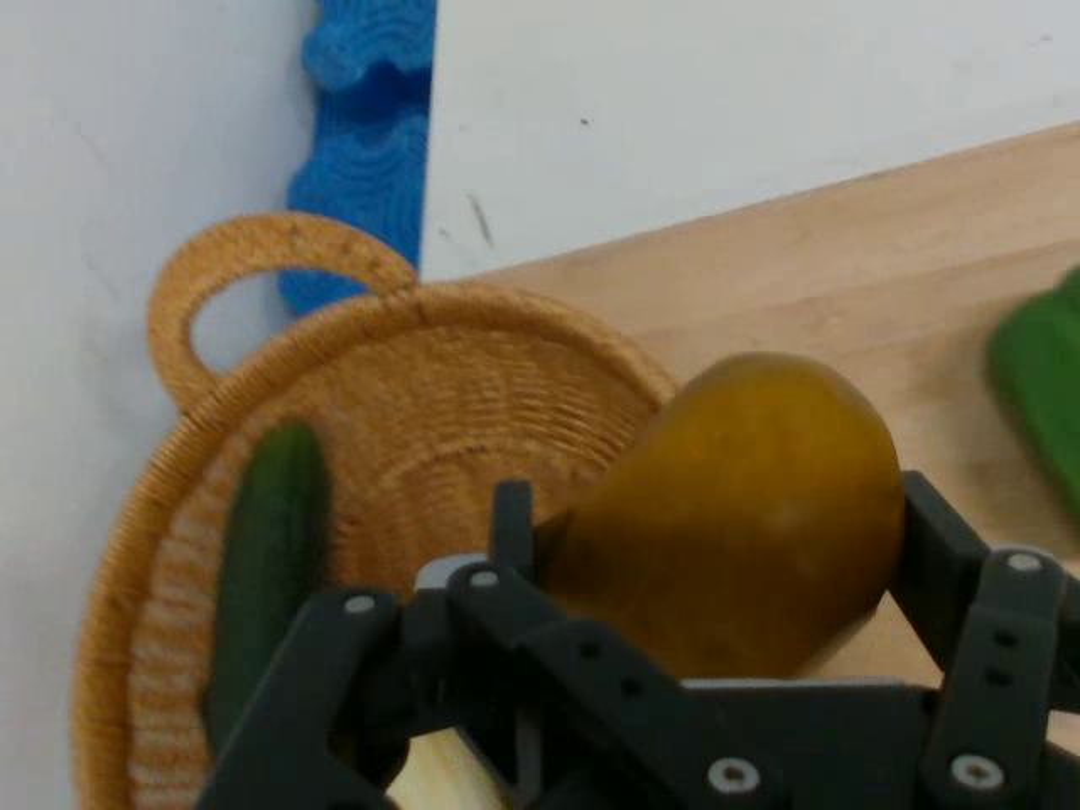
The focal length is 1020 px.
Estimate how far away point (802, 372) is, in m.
0.18
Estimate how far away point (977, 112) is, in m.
0.41
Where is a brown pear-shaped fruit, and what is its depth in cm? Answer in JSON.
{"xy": [739, 535], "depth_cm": 16.6}
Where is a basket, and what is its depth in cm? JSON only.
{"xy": [441, 392], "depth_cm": 42.5}
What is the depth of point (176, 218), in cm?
55.5
